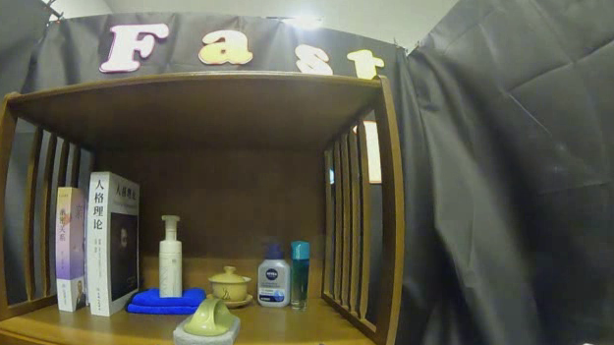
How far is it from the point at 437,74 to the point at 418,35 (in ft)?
2.068

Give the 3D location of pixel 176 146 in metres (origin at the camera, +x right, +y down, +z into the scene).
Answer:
(-0.280, -0.071, 0.661)

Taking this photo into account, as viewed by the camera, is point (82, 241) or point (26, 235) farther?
point (82, 241)

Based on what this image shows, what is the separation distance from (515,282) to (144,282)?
1.047 meters

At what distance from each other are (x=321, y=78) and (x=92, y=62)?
1.127m

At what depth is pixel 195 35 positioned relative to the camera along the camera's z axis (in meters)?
1.269

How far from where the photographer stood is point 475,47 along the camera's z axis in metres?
1.188

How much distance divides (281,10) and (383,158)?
5.903ft

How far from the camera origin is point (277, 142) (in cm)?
66.7

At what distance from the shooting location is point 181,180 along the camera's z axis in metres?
0.679

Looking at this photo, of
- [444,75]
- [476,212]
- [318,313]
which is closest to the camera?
[318,313]

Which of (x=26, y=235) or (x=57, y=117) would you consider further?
(x=57, y=117)

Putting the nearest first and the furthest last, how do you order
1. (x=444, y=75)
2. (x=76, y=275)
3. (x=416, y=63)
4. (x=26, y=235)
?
(x=26, y=235)
(x=76, y=275)
(x=444, y=75)
(x=416, y=63)

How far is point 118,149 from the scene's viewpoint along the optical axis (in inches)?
25.13

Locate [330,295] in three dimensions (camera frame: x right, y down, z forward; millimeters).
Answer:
(55, 281, 608)

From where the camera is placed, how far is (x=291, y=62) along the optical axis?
1.409m

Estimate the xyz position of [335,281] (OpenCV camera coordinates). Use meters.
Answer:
(0.060, 0.235, 0.581)

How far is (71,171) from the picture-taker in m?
0.523

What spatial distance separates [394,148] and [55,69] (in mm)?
1292

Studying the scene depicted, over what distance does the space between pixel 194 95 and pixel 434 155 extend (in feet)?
3.666

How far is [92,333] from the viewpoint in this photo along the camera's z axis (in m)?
0.303

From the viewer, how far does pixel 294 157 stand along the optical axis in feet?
2.433

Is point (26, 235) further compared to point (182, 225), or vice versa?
point (182, 225)
